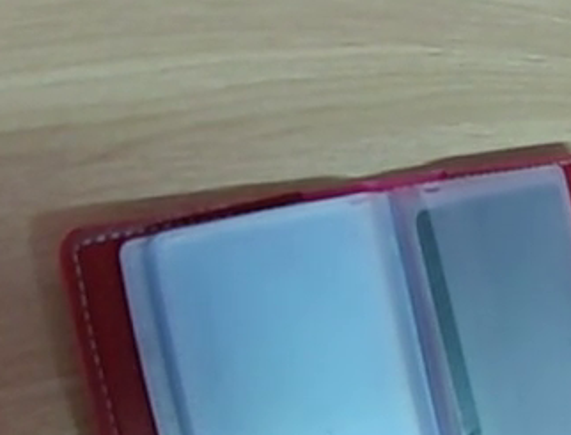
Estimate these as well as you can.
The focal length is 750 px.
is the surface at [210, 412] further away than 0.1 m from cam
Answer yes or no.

yes

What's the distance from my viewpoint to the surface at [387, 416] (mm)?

roughly 166 mm

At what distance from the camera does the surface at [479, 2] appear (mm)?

roughly 213 mm

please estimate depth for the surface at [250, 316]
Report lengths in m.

roughly 0.156 m

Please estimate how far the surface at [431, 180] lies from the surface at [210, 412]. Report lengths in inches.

roughly 3.2 in

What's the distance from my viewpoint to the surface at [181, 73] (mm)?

roughly 169 mm

